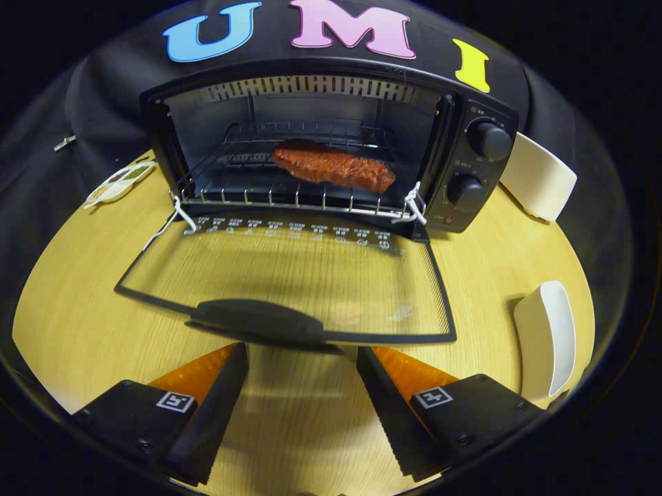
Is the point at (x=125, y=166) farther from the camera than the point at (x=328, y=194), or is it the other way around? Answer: the point at (x=125, y=166)
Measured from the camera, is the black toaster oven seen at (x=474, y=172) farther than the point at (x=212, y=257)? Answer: no
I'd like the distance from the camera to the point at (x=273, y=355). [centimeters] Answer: about 14.7 centimeters
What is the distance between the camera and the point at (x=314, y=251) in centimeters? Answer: about 21.3 centimeters
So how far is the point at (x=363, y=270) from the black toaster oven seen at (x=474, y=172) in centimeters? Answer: about 14.7 centimeters
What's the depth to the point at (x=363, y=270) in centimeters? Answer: about 20.2 centimeters
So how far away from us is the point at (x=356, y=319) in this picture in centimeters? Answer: about 16.9 centimeters
